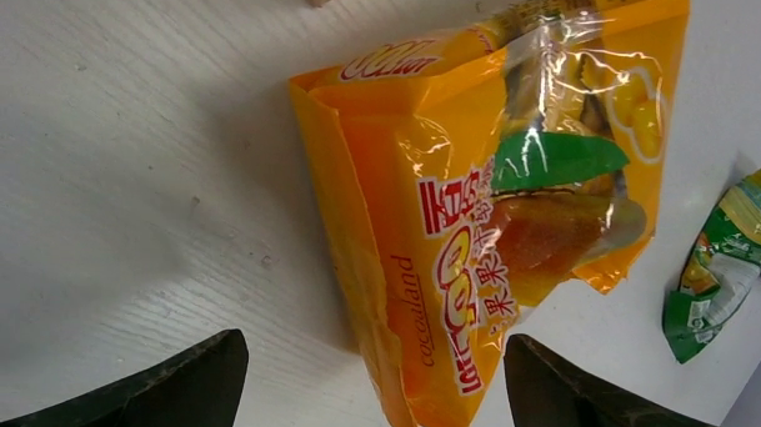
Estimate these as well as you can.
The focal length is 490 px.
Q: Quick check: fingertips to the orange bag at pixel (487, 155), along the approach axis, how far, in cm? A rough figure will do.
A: 4
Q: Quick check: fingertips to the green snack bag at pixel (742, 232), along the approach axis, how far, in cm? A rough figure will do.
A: 21
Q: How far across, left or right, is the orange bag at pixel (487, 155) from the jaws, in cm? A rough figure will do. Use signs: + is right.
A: 3
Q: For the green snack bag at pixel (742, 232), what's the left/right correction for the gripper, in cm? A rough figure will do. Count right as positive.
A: 30
